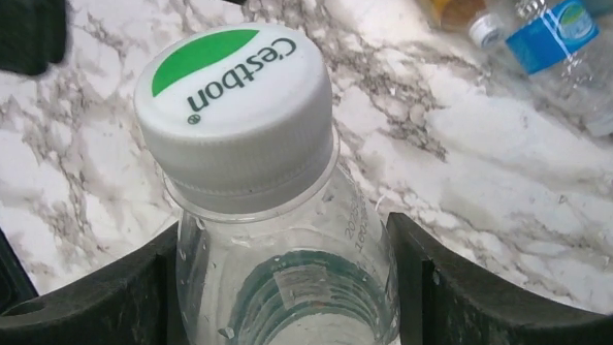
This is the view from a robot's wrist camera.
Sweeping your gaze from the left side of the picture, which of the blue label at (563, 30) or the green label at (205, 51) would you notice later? The blue label.
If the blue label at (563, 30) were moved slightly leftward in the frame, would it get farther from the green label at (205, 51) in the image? No.
